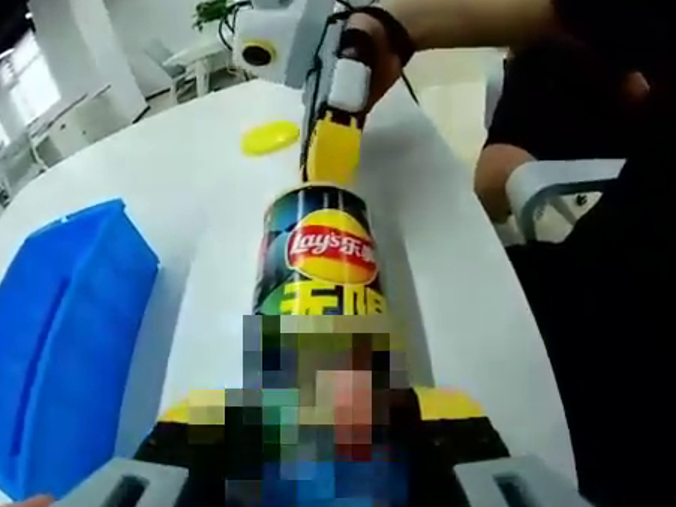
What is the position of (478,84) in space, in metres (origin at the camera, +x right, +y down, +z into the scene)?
(1.158, -1.344, 2.115)

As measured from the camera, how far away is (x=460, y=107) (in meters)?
1.88

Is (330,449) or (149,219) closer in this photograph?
(330,449)

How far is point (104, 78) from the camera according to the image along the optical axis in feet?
8.61

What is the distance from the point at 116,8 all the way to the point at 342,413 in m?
5.30

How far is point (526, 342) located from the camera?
15.3 cm

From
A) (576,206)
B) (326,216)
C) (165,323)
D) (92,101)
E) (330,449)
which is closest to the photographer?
(330,449)

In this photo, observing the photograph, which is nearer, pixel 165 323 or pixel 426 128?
pixel 165 323

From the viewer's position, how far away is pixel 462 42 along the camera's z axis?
0.24 meters

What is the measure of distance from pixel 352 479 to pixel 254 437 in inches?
1.22

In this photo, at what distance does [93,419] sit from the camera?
5.14 inches

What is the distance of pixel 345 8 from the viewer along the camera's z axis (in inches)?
7.87

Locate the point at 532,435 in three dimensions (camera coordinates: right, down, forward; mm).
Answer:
(100, 93, 118)

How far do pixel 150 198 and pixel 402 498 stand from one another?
0.38 m

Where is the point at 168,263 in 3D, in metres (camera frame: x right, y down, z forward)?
(-0.148, 0.010, 0.249)

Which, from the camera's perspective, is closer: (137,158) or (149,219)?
(149,219)

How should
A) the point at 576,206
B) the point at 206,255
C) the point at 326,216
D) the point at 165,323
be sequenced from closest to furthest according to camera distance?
the point at 326,216 → the point at 165,323 → the point at 206,255 → the point at 576,206

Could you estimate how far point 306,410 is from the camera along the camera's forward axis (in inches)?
3.38

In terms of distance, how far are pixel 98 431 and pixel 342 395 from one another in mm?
168

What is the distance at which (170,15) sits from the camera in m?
2.97

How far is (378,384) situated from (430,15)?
0.972 feet

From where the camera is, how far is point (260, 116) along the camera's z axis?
1.375 ft

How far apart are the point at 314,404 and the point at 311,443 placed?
12 millimetres
